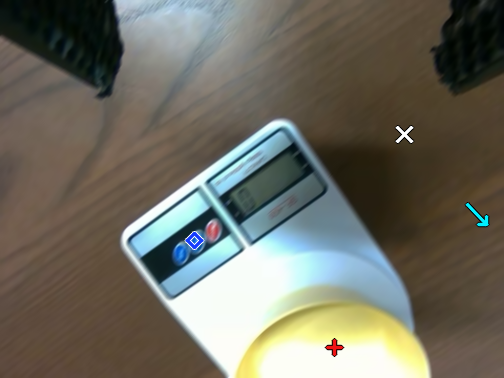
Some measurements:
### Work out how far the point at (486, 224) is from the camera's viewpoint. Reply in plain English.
Estimated at 25.9 cm.

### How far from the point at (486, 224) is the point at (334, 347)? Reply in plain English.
Best guess: 15.6 cm.

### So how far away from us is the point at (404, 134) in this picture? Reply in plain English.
Around 24.7 cm.

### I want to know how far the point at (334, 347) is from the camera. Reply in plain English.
Its depth is about 23.4 cm.

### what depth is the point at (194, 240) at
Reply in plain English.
Depth: 24.8 cm.

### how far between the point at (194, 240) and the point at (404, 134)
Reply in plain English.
17.3 cm

